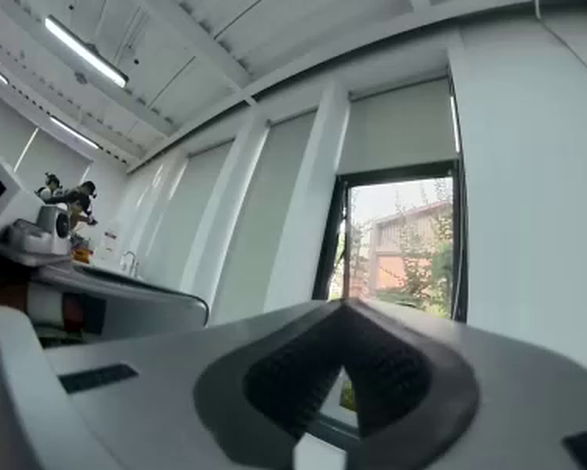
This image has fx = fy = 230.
Which is nearer to the camera, would you say: the surface at 331,60 or the surface at 523,297? surface at 523,297
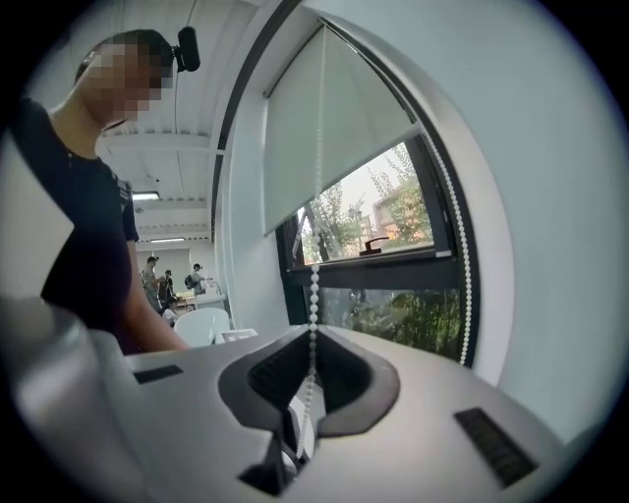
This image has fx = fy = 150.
Which is nearer to the camera, would you say: the surface at 261,162 or the surface at 302,369? surface at 302,369
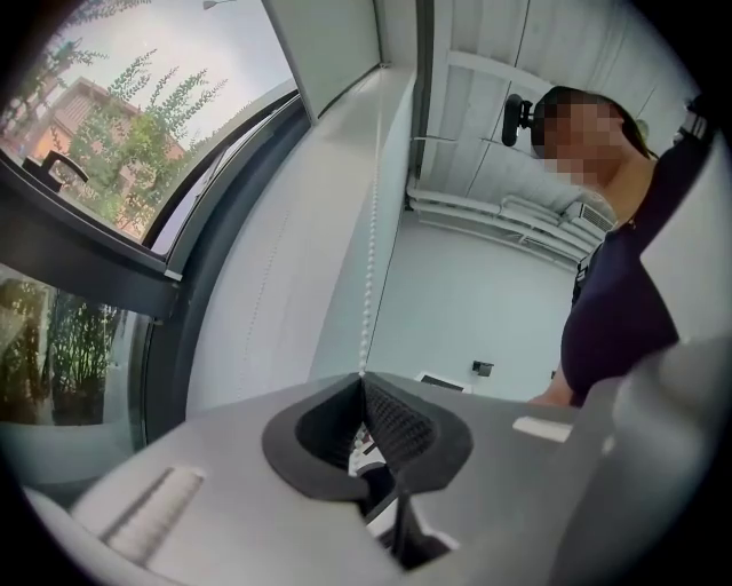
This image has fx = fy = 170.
Which is nearer to the camera, would you say: the surface at 235,175 or the surface at 390,297? surface at 235,175
